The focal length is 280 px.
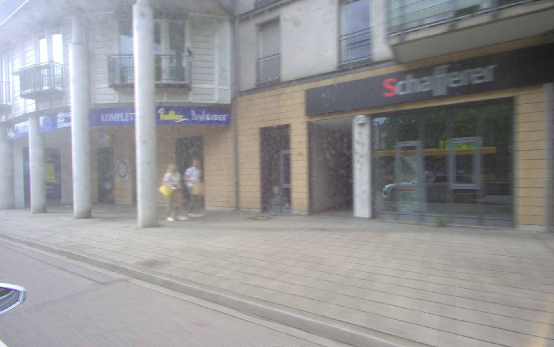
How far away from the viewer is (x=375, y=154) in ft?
29.4

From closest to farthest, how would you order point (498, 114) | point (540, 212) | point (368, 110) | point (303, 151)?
1. point (540, 212)
2. point (368, 110)
3. point (303, 151)
4. point (498, 114)

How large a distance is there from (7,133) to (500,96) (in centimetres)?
1947

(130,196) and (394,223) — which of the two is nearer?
(394,223)

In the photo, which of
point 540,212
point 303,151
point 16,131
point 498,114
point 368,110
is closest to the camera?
point 540,212

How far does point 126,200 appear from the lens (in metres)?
14.8

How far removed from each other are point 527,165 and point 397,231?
3.18 meters

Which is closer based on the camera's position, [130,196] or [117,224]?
[117,224]

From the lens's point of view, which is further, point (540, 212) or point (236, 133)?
point (236, 133)

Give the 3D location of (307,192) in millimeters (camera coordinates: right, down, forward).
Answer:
(972, 419, 9262)

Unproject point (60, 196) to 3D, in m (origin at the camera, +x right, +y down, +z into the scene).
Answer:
(-11.96, 0.95, 15.65)

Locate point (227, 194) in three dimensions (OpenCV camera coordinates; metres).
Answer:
(-1.93, 0.58, 11.05)

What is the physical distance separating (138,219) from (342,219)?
6572mm

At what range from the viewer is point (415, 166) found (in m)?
9.08

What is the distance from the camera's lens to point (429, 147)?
15.2m

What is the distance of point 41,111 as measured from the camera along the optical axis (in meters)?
11.8

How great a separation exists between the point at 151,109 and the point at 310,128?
4.85m

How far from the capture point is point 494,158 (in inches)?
541

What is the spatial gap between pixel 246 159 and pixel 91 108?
19.5 ft

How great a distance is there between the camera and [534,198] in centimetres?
632

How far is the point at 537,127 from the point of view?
623 centimetres

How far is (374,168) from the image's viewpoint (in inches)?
338

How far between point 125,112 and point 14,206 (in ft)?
29.2
